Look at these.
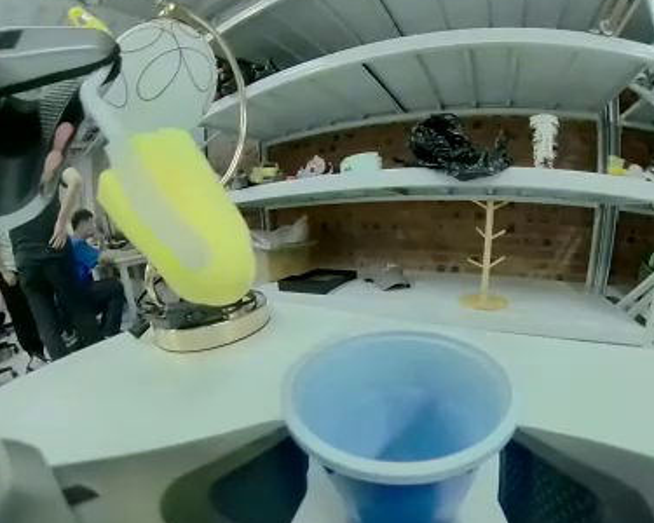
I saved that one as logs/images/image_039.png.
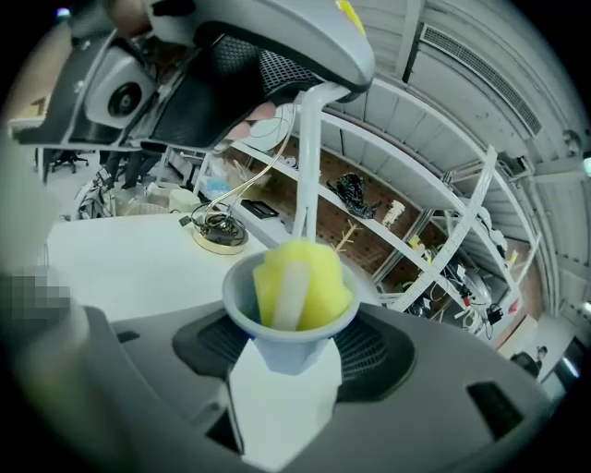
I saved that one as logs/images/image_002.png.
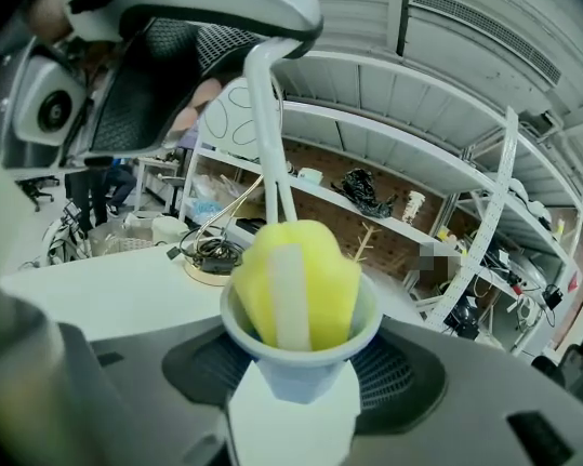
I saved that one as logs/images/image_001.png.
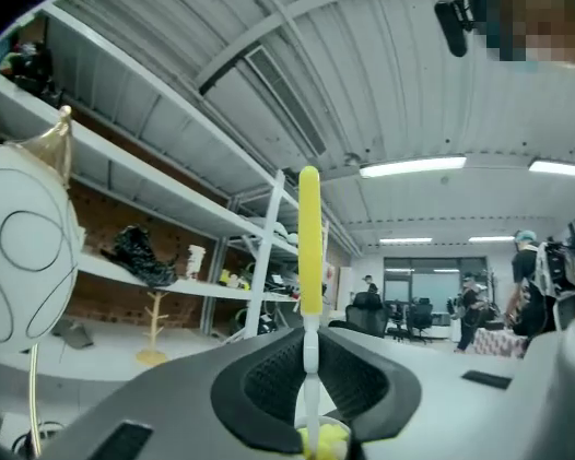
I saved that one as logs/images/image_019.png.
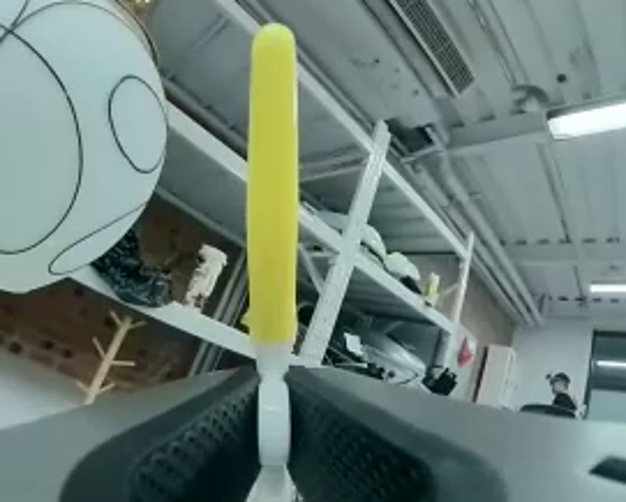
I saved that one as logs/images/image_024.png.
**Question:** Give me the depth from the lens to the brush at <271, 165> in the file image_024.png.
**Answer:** 9.4 cm

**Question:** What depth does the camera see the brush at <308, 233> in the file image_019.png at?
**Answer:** 9.7 cm

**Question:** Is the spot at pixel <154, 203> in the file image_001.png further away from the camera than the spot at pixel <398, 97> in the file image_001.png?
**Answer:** yes

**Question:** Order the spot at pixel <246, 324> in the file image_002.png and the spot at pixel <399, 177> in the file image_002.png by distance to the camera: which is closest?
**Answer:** the spot at pixel <246, 324> in the file image_002.png

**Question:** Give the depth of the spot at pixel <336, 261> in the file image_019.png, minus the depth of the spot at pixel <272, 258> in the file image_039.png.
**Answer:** 305.8 cm

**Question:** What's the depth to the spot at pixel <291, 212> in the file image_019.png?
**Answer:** 178.6 cm

